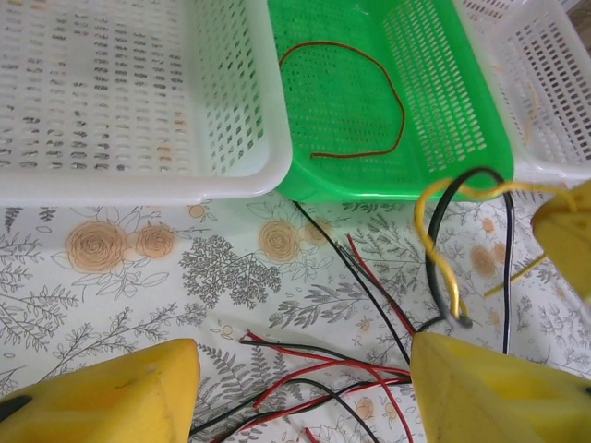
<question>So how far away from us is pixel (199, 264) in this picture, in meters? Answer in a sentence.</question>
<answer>The range from the camera to pixel (199, 264) is 0.292 m.</answer>
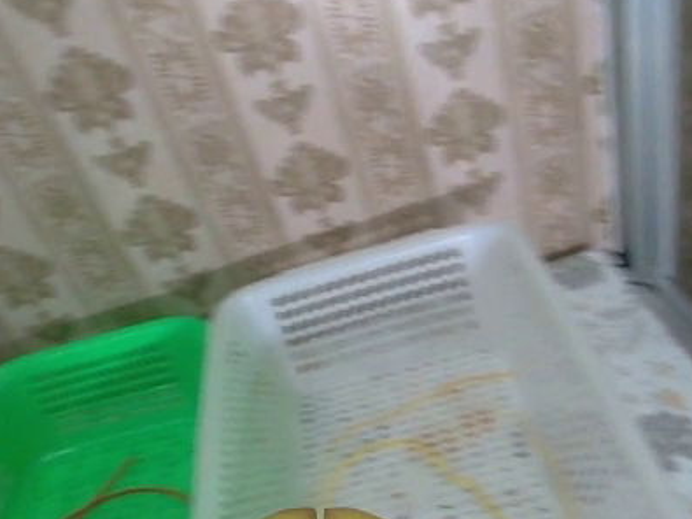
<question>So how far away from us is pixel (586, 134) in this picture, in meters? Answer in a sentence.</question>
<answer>The range from the camera to pixel (586, 134) is 0.625 m.</answer>
